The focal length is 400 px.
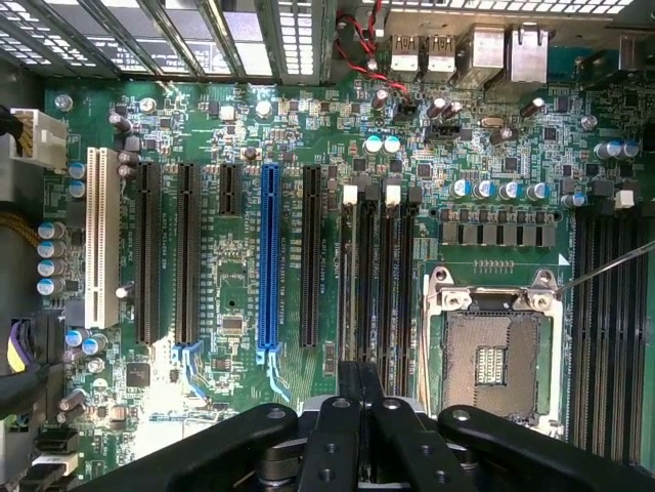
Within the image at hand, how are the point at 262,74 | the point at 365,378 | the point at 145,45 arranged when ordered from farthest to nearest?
1. the point at 262,74
2. the point at 145,45
3. the point at 365,378

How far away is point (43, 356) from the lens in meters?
0.187

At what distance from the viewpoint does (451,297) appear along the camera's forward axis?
0.669ft

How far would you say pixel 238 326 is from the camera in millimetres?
207

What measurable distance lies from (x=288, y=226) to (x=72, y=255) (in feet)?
0.361

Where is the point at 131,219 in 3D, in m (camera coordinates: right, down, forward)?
(-0.099, -0.016, 0.204)

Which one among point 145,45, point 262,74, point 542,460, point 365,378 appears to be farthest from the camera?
point 262,74

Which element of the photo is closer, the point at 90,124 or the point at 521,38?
the point at 521,38

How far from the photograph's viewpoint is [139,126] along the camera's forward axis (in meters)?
0.203

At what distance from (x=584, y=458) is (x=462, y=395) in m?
0.132

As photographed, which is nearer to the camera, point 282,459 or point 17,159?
point 282,459

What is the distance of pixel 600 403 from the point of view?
8.36 inches

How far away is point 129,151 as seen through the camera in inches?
7.92

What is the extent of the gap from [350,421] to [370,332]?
0.111 m

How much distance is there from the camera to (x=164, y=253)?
205mm

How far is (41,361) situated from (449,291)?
7.83 inches

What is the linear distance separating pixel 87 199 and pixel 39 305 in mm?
62

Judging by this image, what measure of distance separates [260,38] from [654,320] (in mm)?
242

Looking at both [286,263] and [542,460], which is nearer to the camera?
[542,460]

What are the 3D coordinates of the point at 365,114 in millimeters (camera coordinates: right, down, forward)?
(20, -70, 207)

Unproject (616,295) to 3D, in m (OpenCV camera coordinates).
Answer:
(0.154, 0.024, 0.211)

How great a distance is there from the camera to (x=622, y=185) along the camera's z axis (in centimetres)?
21.0

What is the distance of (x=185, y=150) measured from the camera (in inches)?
8.05
